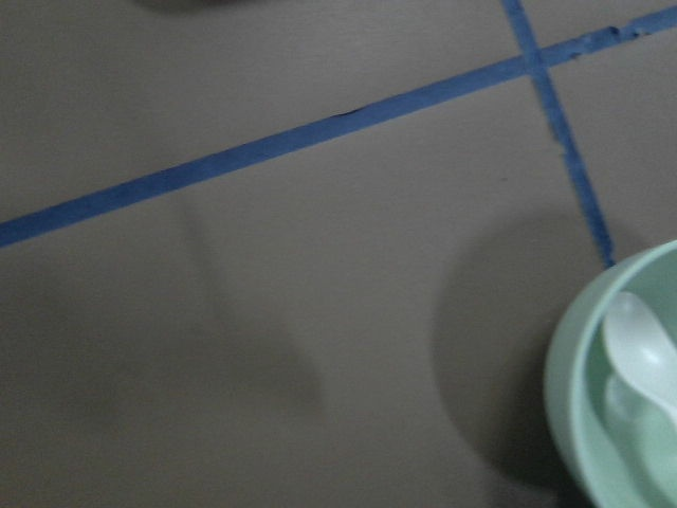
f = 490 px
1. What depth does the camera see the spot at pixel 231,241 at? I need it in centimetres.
I'd estimate 23.1 centimeters.
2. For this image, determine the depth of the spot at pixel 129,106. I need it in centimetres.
It's roughly 23.0 centimeters from the lens.
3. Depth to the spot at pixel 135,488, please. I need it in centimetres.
I'd estimate 22.3 centimeters.
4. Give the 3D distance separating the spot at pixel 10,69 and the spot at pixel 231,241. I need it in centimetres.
About 12.8 centimeters, straight-line.
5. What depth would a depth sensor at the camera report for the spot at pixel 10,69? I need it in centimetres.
The camera is 22.4 centimeters from the spot at pixel 10,69.
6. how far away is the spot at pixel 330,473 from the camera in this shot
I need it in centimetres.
The depth is 23.2 centimeters.
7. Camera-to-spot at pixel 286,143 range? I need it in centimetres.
Its depth is about 23.8 centimeters.
